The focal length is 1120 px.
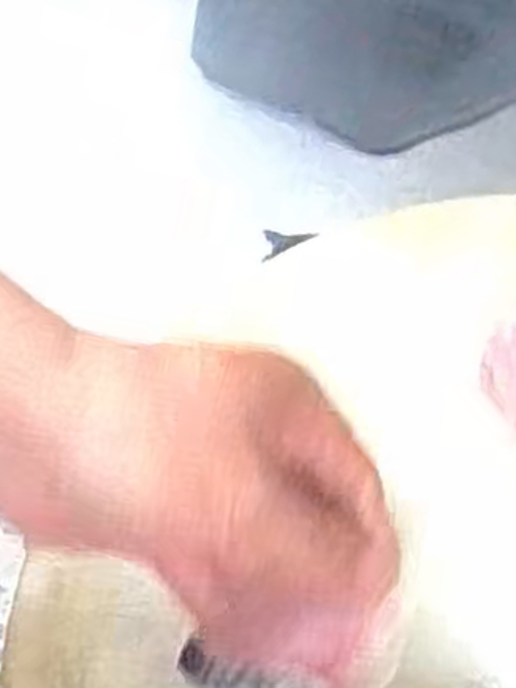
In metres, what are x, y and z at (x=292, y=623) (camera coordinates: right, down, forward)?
(0.011, 0.093, 0.364)

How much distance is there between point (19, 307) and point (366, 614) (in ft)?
0.483

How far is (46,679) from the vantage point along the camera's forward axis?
41.5 cm

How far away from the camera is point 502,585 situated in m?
0.421

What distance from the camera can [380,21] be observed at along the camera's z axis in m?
0.535

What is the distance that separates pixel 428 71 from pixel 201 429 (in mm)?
272

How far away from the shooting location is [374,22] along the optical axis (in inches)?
21.06

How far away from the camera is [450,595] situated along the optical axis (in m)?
0.424

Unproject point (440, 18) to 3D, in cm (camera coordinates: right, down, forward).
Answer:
(8.5, -14.9, 53.3)

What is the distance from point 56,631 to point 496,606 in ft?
0.553

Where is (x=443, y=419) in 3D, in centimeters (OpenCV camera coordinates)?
(7.6, 3.1, 45.1)

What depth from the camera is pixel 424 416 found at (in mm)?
452

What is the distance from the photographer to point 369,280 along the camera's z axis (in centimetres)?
47.7

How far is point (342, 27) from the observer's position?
0.535m

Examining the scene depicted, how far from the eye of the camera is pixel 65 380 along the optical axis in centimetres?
31.3

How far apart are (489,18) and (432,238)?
0.413 feet
